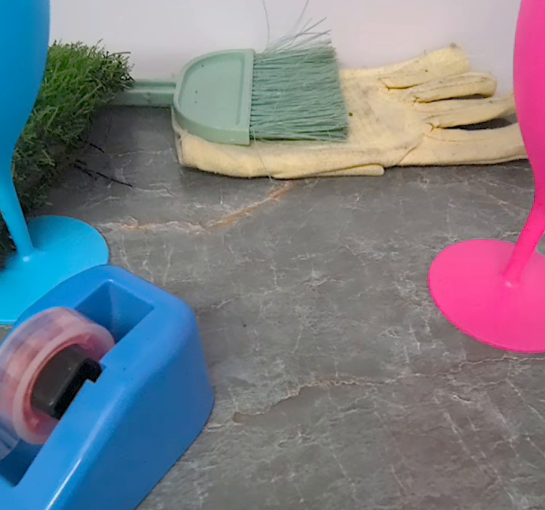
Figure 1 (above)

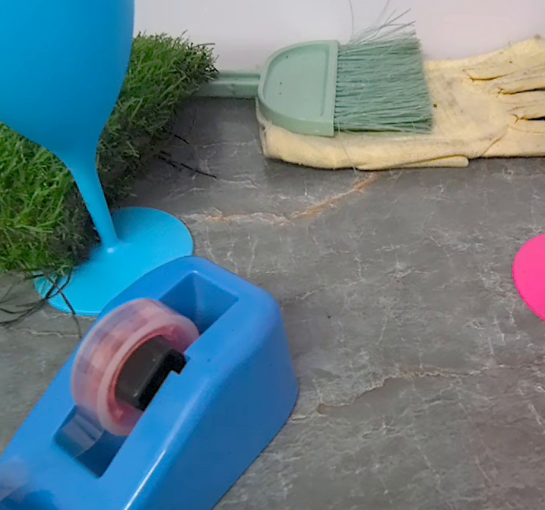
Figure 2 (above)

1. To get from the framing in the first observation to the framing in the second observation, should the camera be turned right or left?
left
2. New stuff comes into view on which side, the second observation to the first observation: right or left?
right
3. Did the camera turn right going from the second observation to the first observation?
yes
